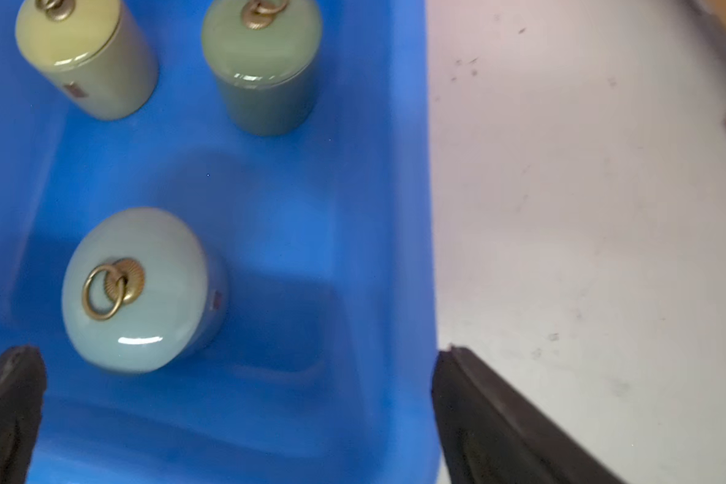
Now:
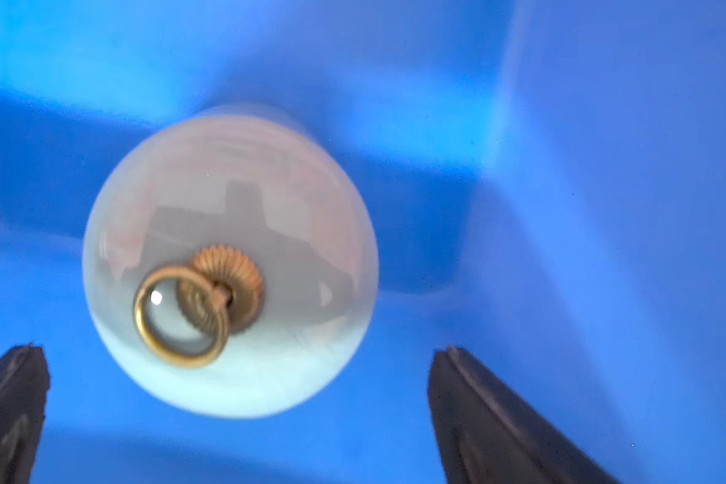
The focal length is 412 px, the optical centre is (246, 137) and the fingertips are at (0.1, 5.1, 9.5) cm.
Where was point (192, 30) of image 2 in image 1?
[151, 196]
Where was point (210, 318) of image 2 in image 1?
[116, 294]
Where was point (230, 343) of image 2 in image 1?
[125, 311]
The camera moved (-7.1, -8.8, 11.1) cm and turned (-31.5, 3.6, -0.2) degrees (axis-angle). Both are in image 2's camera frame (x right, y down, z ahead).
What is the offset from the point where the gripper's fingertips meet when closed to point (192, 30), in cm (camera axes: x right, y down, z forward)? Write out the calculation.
In image 1: (151, 196)
Lens distortion: small
Corrected for the turn = (151, 196) rotated by (31.5, -3.6, 0.2) degrees = (114, -42)
Shift in x = 114 − 192 = -78 px
Pixels from centre = 114 − 246 = -132 px
Depth = (focal length × move right − pixels from centre × move ahead) / shift = (412 × (-7.1) − (-132) × 11.1) / (-78) = (-2925.2 − (-1465.2)) / (-78) = -1460 / (-78) = 18.7 cm
Right of the camera ≈ -2.4 cm
Down from the camera ≈ -4.5 cm
From the fingertips = (right, down, depth) − fingertips = (-2.4, -4.5, 18.7) − (0.1, 5.1, 9.5) = (-2.5, -9.6, 9.2) cm
If I closed now, would that point be between the fingertips? no
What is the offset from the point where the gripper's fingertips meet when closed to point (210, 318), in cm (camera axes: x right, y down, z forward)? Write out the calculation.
In image 1: (116, 294)
Lens distortion: small
Corrected for the turn = (116, 294) rotated by (31.5, -3.6, 0.2) degrees = (94, 60)
Shift in y = 60 − 318 = -258 px
Pixels from centre = 60 − 137 = -77 px
Depth = (focal length × move down − pixels from centre × move ahead) / shift = (412 × (-8.8) − (-77) × 11.1) / (-258) = (-3625.6 − (-854.7)) / (-258) = -2770.9 / (-258) = 10.7 cm
Right of the camera ≈ -0.9 cm
Down from the camera ≈ 4.4 cm
From the fingertips = (right, down, depth) − fingertips = (-0.9, 4.4, 10.7) − (0.1, 5.1, 9.5) = (-1.0, -0.7, 1.2) cm
If I closed now, would that point be between the fingertips? maybe
